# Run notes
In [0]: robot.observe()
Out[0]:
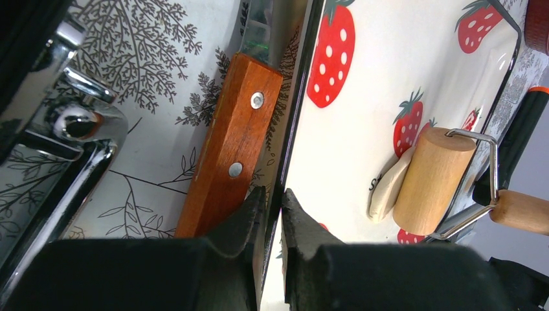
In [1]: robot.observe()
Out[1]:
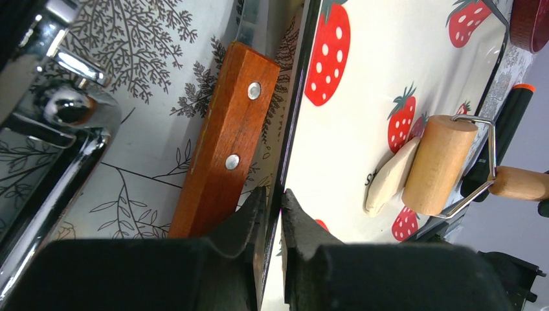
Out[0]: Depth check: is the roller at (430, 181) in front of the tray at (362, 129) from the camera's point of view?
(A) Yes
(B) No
(B) No
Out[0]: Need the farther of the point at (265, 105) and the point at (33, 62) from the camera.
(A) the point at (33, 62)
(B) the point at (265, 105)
(B) the point at (265, 105)
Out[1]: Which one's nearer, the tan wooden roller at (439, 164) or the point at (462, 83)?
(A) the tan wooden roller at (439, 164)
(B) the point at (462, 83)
(A) the tan wooden roller at (439, 164)
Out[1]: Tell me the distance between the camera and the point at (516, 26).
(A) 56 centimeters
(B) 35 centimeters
(B) 35 centimeters
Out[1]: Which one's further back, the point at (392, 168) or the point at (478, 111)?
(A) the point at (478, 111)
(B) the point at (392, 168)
(A) the point at (478, 111)
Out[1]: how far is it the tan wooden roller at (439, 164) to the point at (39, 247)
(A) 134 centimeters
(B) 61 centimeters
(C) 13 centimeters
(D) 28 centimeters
(D) 28 centimeters
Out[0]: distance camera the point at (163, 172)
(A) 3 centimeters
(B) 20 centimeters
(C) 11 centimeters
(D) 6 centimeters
(C) 11 centimeters
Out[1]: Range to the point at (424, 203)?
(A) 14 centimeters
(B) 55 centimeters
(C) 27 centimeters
(C) 27 centimeters
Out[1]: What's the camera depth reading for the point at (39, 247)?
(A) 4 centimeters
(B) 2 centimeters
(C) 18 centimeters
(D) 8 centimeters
(D) 8 centimeters
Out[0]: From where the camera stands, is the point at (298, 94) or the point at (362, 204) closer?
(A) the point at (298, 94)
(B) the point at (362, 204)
(A) the point at (298, 94)
